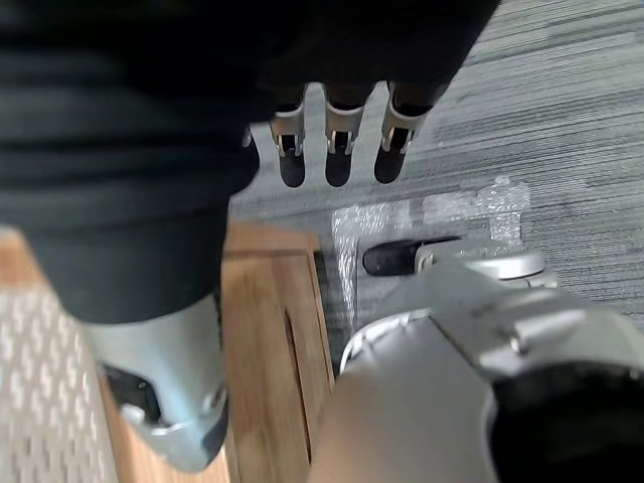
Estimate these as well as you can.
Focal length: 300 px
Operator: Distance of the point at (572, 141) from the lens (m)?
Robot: That's 0.556 metres.
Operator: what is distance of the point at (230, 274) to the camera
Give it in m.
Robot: The point at (230, 274) sits about 0.303 metres away.
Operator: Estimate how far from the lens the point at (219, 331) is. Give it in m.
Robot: It's roughly 0.080 metres from the lens.
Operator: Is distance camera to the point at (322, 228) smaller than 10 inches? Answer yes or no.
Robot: No.
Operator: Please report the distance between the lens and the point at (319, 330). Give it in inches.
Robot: 22.8 inches from the camera.
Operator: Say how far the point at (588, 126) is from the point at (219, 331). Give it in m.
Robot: Straight line: 0.748 metres.
